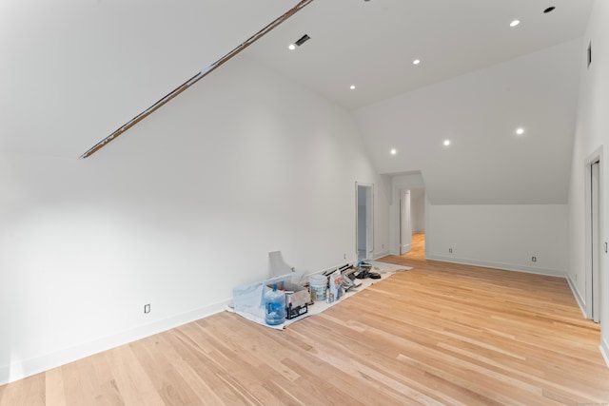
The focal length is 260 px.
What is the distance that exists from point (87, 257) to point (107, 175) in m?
0.85

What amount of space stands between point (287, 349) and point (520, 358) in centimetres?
222

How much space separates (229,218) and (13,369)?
2.40 meters

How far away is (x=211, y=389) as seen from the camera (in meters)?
2.09

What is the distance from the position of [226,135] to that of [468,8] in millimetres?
3273

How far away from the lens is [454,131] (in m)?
5.18

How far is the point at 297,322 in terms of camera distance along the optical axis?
10.7 feet

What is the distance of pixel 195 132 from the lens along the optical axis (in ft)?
11.0

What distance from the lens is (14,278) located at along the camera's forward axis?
2.25m

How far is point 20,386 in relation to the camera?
2.16 m

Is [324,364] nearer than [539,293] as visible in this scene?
Yes

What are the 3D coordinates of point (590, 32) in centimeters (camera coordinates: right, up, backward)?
(333, 199, -302)

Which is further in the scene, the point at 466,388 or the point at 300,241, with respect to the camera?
the point at 300,241

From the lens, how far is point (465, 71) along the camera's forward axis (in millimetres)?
4277

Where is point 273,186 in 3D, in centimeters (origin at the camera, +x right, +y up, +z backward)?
(-51, 27, -430)

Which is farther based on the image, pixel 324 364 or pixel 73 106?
pixel 324 364

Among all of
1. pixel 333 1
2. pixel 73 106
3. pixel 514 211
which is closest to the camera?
pixel 73 106

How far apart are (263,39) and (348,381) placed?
13.1ft

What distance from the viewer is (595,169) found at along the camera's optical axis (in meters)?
3.15

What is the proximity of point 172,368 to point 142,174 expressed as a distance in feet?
6.65

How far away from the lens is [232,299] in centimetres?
369

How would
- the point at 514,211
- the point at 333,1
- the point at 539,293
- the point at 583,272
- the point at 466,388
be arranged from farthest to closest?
the point at 514,211, the point at 539,293, the point at 583,272, the point at 333,1, the point at 466,388

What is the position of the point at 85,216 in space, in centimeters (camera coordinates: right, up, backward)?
(-219, -13, -259)
